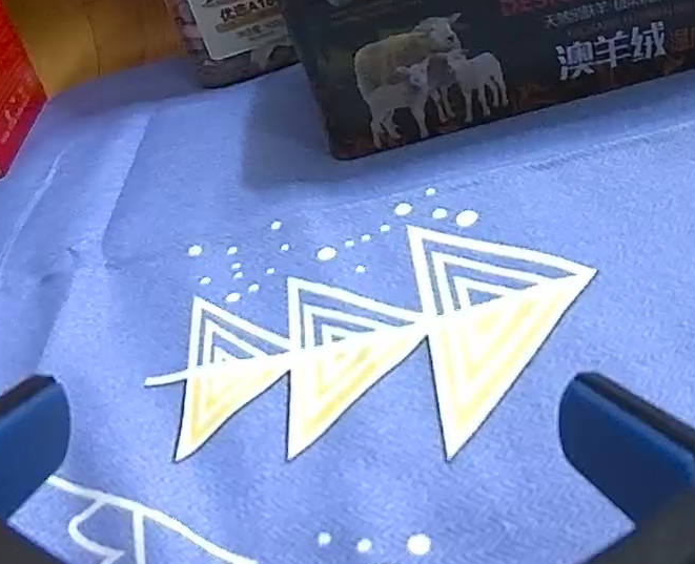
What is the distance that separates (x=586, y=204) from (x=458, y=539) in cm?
12.8

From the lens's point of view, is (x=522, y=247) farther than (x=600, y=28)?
No

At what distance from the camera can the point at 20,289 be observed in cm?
31.5

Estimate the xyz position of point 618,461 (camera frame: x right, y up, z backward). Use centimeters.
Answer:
(4.5, -3.0, -12.2)

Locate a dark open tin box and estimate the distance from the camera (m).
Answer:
(527, 24), 0.294 m

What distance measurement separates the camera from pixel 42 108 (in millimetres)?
489

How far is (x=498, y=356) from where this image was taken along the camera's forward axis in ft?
0.745

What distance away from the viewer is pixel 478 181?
0.282 m

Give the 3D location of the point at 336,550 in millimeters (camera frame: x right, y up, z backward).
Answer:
(-2, -70, -195)

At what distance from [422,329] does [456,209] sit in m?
0.055

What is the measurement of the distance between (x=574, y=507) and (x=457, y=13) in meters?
0.193

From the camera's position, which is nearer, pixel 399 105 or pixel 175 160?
pixel 399 105

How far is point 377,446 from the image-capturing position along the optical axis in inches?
8.53

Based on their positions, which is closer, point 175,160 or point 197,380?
point 197,380

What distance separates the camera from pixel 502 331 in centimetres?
23.3

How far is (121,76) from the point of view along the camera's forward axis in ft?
1.576

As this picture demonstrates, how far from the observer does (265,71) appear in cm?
42.8

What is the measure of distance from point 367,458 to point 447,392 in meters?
0.030
